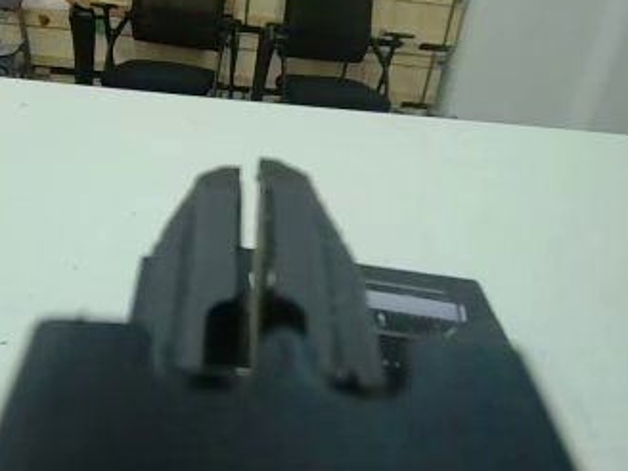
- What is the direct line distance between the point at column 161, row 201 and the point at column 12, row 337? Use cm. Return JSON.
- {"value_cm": 15.5}
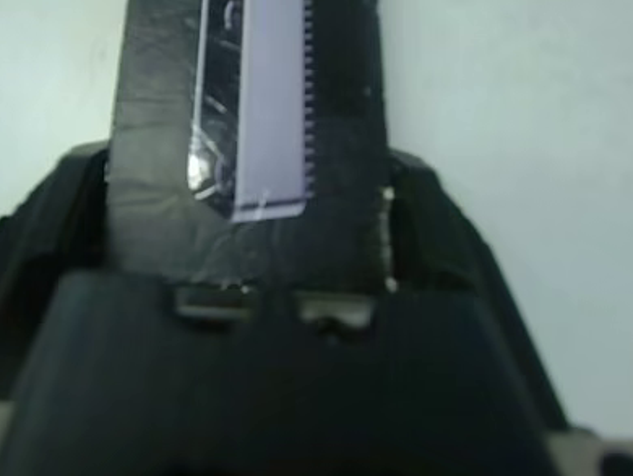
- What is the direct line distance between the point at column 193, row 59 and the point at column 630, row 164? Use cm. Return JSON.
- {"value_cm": 11.4}
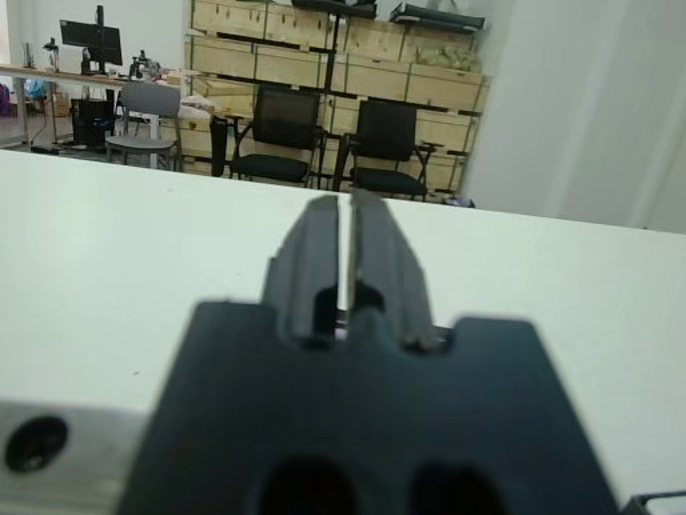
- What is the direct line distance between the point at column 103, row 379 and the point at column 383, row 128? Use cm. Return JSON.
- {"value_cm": 264.1}
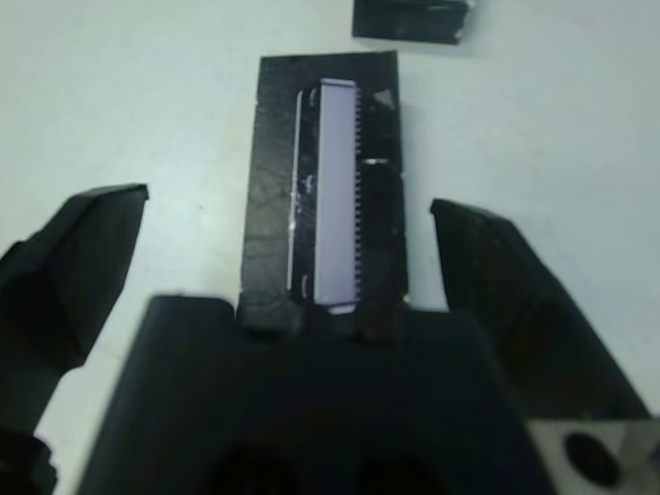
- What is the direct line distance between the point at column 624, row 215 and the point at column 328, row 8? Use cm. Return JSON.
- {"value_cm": 16.1}
